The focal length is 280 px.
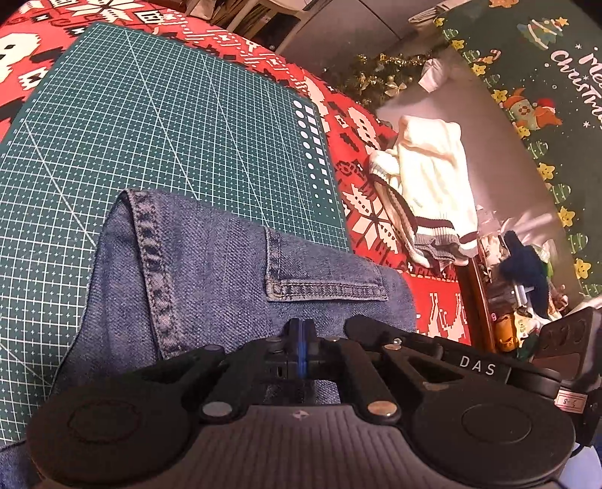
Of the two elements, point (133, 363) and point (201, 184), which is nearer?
point (133, 363)

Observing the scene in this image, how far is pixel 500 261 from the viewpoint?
2.363 ft

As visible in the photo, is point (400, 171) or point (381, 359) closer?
point (381, 359)

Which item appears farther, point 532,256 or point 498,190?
point 498,190

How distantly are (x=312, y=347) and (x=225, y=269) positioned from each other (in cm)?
5.9

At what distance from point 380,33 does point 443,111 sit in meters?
0.651

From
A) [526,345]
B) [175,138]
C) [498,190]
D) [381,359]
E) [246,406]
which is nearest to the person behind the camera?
[246,406]

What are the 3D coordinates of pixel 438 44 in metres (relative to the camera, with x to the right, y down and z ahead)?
(0.751, -1.192, 1.039)

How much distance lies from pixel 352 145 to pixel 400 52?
1.504m

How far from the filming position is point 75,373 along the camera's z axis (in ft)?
0.282

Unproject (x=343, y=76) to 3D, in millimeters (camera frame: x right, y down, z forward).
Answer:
(254, -1107, 1395)

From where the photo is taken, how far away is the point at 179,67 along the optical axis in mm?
198

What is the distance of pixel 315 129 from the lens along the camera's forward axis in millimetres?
308

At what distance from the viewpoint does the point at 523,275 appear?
632 millimetres

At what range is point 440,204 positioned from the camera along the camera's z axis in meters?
0.383

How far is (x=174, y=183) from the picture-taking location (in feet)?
0.544

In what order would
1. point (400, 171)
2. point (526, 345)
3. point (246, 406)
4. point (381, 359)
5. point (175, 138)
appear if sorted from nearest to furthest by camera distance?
1. point (246, 406)
2. point (381, 359)
3. point (175, 138)
4. point (400, 171)
5. point (526, 345)

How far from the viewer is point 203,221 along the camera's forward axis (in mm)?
137

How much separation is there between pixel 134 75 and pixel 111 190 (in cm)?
11.9

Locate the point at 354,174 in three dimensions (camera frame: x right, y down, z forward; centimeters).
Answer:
(6.6, -10.8, 32.8)

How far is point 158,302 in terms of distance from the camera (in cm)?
11.0

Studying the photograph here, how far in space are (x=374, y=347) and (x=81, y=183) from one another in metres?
0.206

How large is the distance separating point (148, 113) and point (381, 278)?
8.93 inches
